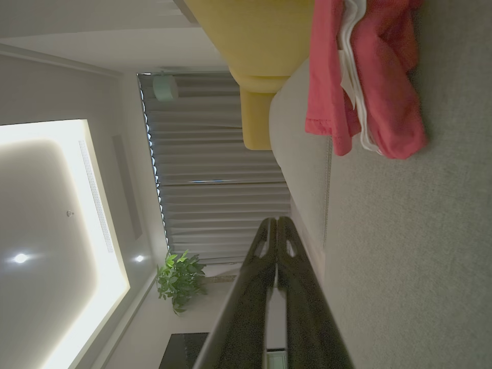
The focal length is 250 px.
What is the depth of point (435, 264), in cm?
16.4
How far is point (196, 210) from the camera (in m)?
4.052
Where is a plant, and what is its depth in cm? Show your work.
Position in the image: (179, 275)
Edge pixels: (165, 261), (194, 295)
Size in pixels = sqrt((194 - 165)**2 + (295 - 261)**2) = 45 px
Actual size ~ 63.6 cm
Distance from the camera = focal length * actual size / size in pixels = 250 * 63.6 / 45 = 353.3 cm
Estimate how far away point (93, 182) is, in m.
2.696
